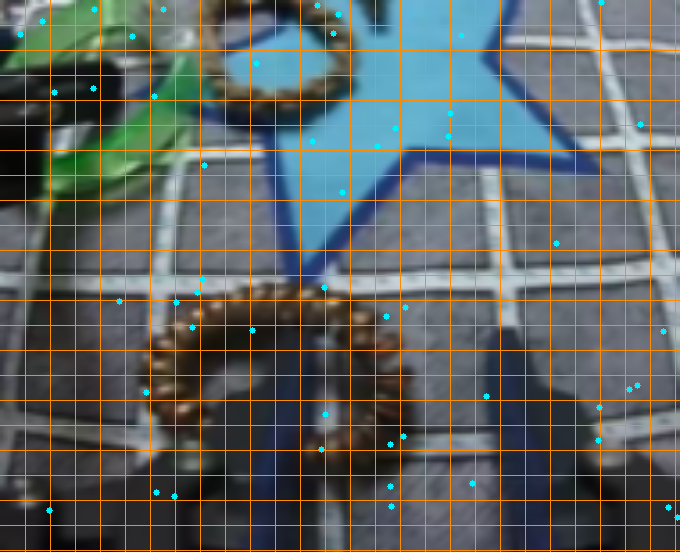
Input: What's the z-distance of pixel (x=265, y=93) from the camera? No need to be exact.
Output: 16 centimetres.
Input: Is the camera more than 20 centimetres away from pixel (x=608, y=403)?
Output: No.
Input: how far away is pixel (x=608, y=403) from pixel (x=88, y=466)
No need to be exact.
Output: 12 centimetres.
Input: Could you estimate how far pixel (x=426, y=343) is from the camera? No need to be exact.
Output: 13 centimetres.
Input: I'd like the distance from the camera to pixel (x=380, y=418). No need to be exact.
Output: 12 centimetres.
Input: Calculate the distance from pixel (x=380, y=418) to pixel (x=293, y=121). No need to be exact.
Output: 9 centimetres.
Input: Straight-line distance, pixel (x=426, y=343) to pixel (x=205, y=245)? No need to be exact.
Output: 6 centimetres.
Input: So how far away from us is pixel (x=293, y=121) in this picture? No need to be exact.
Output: 16 centimetres.
